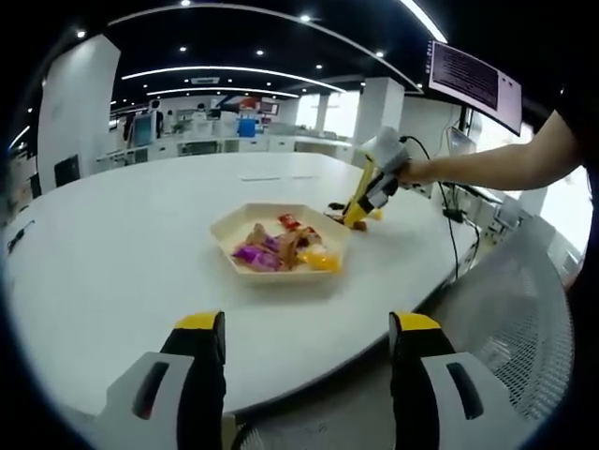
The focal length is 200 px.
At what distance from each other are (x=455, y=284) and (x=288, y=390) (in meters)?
0.352

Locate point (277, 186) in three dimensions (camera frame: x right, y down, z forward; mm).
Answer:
(-91, -128, 593)

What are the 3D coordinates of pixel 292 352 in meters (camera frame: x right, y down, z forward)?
(-0.014, 0.118, 0.163)

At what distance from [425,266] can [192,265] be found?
0.389m

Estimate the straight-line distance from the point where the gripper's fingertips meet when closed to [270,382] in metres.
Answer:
0.088

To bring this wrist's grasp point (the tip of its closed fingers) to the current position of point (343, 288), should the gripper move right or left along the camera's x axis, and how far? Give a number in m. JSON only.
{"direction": "right", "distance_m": 0.052}

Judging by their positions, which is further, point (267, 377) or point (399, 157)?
point (399, 157)

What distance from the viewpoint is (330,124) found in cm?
514.1

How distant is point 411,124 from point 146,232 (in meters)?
5.466

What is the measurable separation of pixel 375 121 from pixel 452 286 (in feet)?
14.386

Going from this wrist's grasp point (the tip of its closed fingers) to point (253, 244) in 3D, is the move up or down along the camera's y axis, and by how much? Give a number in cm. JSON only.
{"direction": "up", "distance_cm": 2.7}

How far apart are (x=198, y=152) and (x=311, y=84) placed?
13.812 ft

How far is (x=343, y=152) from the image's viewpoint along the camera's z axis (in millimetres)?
3279

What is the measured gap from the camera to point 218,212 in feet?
1.277

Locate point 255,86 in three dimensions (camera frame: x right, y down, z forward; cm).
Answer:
(-163.1, -449.6, 498.8)

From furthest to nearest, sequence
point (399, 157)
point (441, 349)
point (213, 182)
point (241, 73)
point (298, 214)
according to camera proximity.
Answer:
1. point (241, 73)
2. point (213, 182)
3. point (298, 214)
4. point (399, 157)
5. point (441, 349)

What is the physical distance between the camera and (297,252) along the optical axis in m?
0.285

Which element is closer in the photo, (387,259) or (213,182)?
(387,259)

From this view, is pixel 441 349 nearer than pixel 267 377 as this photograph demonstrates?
Yes

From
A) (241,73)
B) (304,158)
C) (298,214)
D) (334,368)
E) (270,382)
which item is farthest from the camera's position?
(241,73)

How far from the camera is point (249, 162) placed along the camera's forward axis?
852 millimetres

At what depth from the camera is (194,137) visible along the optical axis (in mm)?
1921

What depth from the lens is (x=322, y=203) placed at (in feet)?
1.672

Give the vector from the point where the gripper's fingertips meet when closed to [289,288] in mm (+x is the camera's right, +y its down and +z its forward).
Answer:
(-19, 25, 116)

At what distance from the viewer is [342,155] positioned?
10.799 ft

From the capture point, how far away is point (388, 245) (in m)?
0.370

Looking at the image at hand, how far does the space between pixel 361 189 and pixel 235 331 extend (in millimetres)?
325
